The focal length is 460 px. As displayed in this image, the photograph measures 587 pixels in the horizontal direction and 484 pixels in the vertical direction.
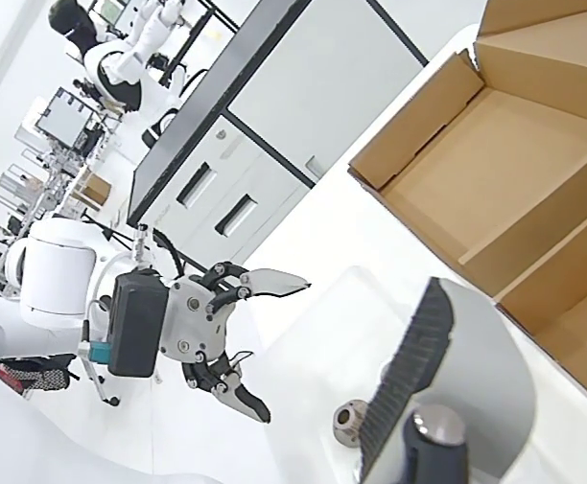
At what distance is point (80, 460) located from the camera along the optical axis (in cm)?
44.5

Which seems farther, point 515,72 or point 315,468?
point 515,72

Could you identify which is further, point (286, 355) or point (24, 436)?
point (286, 355)

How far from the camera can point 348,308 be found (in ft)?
2.198

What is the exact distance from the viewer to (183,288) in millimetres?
381

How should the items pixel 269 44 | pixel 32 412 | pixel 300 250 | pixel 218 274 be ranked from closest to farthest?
pixel 218 274, pixel 32 412, pixel 300 250, pixel 269 44

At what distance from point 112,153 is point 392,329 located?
4.615 m

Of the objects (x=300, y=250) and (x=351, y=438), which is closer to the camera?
(x=351, y=438)

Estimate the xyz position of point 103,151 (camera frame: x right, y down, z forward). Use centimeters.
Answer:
(-199.9, -93.1, 459.0)

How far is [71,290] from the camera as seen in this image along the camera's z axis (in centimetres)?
39.7

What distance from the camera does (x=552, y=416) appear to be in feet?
1.349

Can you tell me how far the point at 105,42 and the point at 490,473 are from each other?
2.406 metres

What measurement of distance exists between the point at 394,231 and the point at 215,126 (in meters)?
0.535

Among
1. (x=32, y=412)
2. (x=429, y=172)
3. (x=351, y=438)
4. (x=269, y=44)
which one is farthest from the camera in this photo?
(x=269, y=44)

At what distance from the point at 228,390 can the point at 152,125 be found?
2.231m

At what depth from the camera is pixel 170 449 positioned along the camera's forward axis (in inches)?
82.63

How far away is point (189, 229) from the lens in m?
1.140

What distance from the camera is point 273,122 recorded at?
109.5 cm

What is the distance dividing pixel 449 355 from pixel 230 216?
1086 millimetres

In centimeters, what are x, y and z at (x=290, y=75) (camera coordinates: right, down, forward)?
(-2.3, -36.1, 106.6)

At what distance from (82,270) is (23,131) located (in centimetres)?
624.1

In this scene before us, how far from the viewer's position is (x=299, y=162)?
1.158 metres

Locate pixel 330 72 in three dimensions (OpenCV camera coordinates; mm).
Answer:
(65, -371, 1096)
